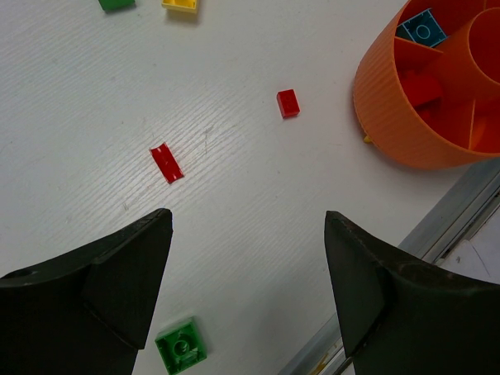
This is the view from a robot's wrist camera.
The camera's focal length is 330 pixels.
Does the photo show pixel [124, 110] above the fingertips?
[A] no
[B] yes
B

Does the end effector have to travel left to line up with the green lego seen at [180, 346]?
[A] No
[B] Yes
B

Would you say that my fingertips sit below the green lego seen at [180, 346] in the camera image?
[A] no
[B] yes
A

